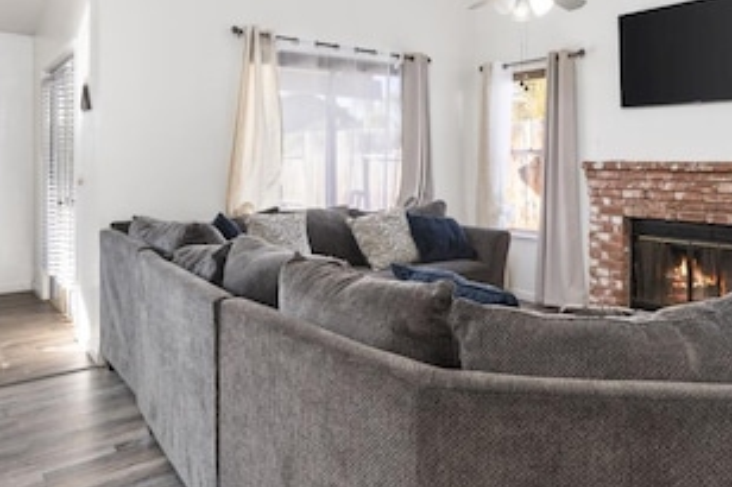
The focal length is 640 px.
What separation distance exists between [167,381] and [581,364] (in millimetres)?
1843

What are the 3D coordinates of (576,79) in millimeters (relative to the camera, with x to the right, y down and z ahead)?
(1675, -1302, 4770)

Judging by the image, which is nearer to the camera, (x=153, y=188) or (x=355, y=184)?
(x=153, y=188)

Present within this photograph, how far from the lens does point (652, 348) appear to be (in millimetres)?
1313

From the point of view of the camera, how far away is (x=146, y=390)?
3.12 m

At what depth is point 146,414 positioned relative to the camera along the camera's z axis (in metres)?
3.15

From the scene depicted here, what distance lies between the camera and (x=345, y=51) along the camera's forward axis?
5.12m

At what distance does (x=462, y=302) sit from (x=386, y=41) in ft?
14.0

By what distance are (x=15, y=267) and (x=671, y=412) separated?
6.56 m

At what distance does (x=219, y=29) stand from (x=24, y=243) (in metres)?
3.28

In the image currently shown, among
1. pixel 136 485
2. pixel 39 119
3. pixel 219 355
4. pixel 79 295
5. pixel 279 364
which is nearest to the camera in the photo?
pixel 279 364

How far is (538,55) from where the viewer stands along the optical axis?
201 inches

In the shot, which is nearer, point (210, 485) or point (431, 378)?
point (431, 378)

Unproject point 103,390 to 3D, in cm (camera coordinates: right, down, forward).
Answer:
(-133, 74, 389)

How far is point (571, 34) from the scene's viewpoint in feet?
15.7

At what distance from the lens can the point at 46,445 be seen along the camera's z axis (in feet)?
10.6

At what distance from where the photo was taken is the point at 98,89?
4169mm

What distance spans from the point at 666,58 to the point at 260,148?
2.90 meters

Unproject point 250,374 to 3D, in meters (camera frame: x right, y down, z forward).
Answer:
(-0.30, 0.35, 1.96)

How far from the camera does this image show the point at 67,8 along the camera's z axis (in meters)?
5.03

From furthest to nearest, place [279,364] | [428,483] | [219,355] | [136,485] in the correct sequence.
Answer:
[136,485]
[219,355]
[279,364]
[428,483]

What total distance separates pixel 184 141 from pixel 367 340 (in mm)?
3219
